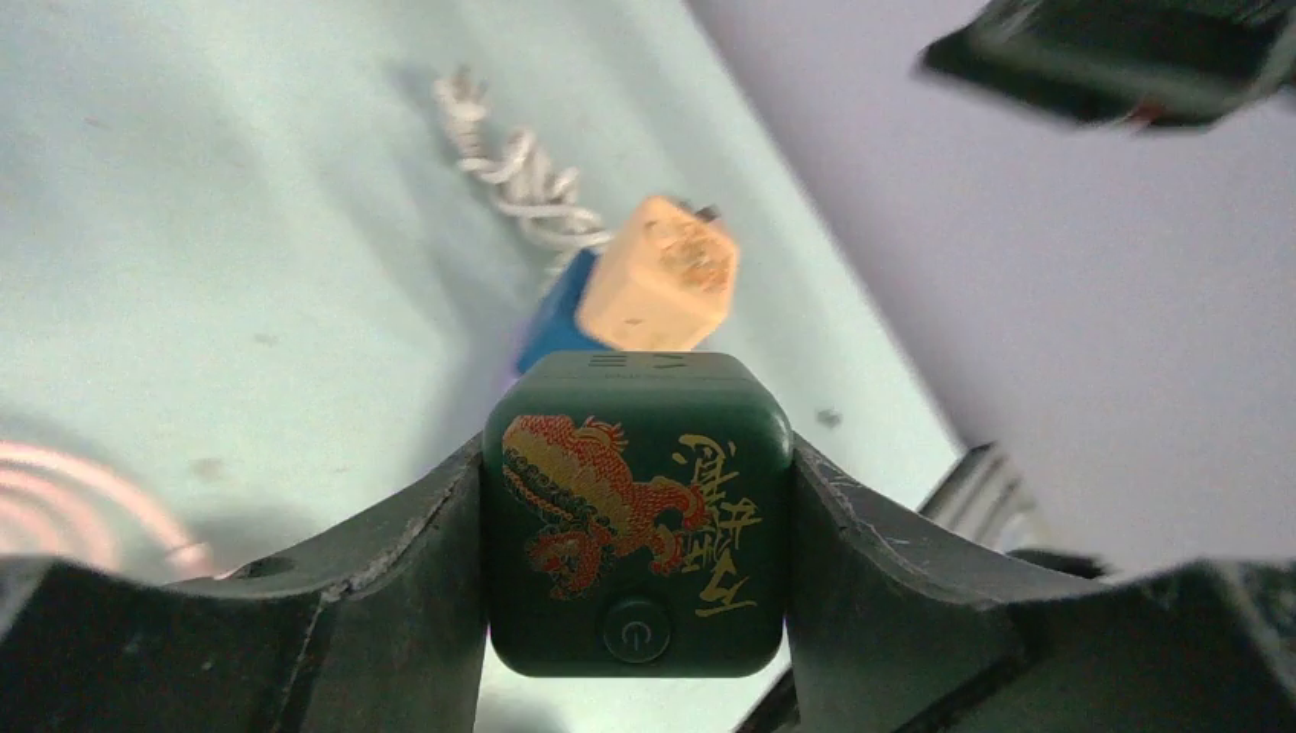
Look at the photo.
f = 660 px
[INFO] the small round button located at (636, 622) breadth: 0.5 inches
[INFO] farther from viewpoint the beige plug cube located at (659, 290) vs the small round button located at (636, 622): the beige plug cube
